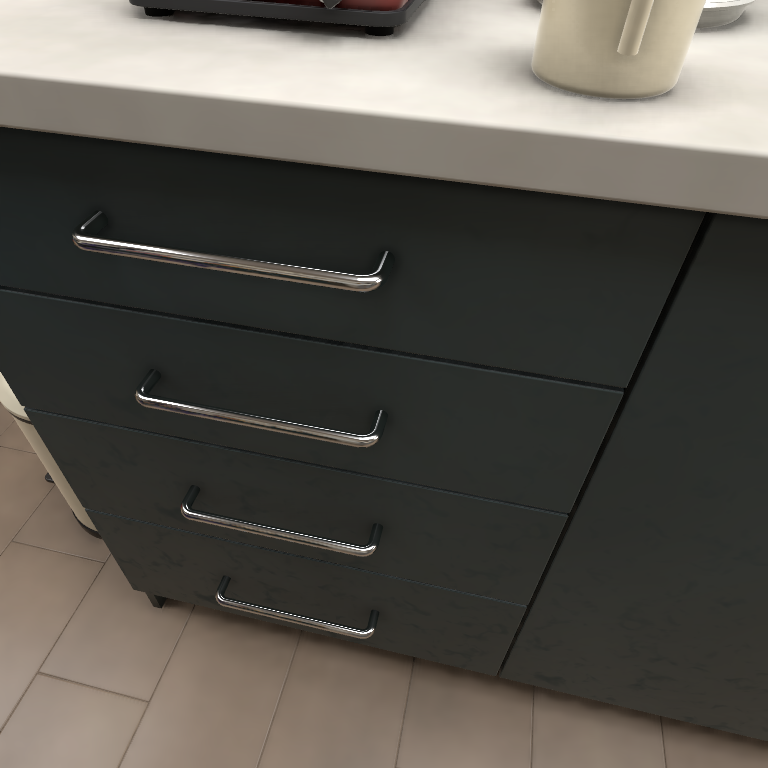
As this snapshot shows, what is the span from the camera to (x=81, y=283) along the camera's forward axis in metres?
0.481

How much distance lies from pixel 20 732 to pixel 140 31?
99.5 cm

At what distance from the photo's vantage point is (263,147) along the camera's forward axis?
0.341 metres

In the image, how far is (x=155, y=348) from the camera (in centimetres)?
51.7

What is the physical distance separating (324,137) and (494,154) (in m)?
0.097

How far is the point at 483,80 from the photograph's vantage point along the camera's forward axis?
35.6 cm

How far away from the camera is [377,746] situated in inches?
34.57

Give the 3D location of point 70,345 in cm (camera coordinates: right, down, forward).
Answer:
(-29.7, -3.6, 54.1)

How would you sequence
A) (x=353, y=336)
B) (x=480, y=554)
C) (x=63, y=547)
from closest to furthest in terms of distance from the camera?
(x=353, y=336), (x=480, y=554), (x=63, y=547)

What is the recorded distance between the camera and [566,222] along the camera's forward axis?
35.3cm

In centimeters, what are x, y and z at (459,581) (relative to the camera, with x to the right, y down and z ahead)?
(9.1, 23.7, 68.6)

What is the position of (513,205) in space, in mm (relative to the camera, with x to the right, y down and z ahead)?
(80, -110, 353)

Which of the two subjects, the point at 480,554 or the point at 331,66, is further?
the point at 480,554

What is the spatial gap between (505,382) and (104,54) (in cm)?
36.1

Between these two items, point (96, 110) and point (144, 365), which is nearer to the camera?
point (96, 110)

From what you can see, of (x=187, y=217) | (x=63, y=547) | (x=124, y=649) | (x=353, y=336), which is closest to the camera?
(x=187, y=217)

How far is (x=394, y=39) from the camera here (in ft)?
1.373

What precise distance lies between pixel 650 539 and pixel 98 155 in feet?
1.867

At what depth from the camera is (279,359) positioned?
0.491m

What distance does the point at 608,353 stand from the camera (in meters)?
0.413

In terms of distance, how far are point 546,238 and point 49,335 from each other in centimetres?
45.5

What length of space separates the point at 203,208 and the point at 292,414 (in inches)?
8.19
